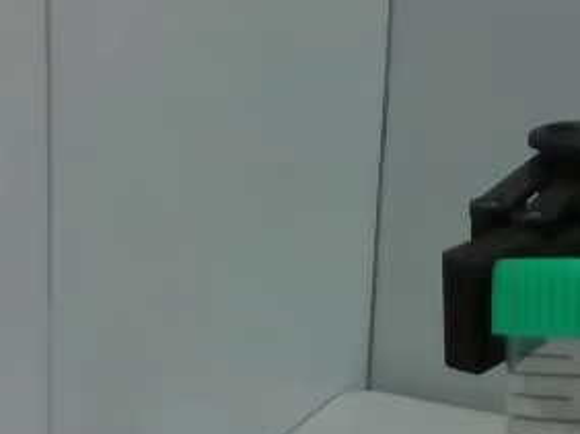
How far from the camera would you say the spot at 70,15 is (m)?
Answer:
Close to 0.492 m.
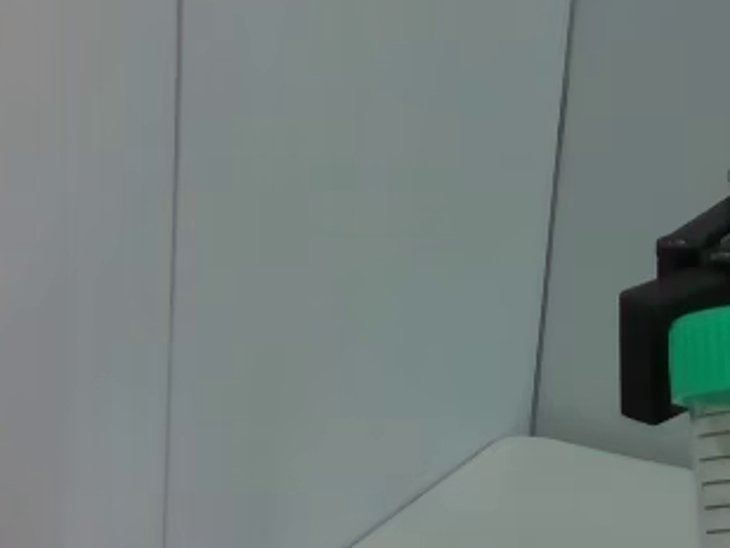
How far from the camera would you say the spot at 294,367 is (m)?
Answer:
Close to 0.601 m.
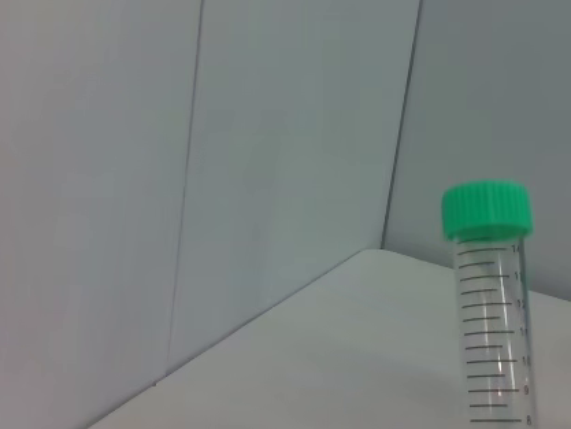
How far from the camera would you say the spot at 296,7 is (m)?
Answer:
Close to 0.589 m.
